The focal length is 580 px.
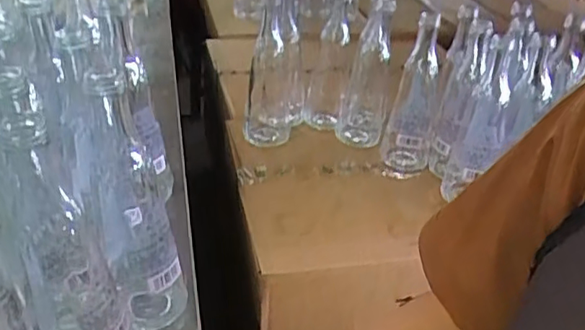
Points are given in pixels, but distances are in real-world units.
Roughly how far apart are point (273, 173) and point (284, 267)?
22.9cm

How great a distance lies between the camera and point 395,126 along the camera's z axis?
88.3 cm

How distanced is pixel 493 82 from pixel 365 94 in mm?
274

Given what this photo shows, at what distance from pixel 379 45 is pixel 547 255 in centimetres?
68.8

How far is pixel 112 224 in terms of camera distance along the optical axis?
1.328 feet

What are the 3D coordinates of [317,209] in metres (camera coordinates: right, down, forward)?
(0.031, 0.056, 0.731)

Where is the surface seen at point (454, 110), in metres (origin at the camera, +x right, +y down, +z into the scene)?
(0.233, -0.079, 0.832)

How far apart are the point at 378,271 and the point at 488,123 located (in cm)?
24.6

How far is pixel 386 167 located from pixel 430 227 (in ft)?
1.58

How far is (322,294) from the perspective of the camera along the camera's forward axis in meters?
0.67

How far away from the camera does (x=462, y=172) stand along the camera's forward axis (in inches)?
30.24

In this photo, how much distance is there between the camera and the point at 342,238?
0.68 meters

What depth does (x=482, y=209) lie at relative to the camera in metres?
0.36

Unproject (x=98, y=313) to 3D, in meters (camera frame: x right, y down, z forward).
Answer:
(-0.129, 0.099, 0.381)

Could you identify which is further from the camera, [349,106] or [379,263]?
[349,106]

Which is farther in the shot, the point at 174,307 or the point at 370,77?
the point at 370,77

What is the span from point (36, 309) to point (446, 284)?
276 millimetres

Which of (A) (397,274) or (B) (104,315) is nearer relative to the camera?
(B) (104,315)

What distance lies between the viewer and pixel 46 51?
1.582 feet

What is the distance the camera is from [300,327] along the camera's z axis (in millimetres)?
684

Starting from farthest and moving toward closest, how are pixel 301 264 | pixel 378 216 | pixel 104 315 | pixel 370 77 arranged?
pixel 370 77
pixel 378 216
pixel 301 264
pixel 104 315

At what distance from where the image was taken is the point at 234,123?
1002mm

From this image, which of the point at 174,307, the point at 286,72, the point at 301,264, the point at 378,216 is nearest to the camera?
the point at 174,307
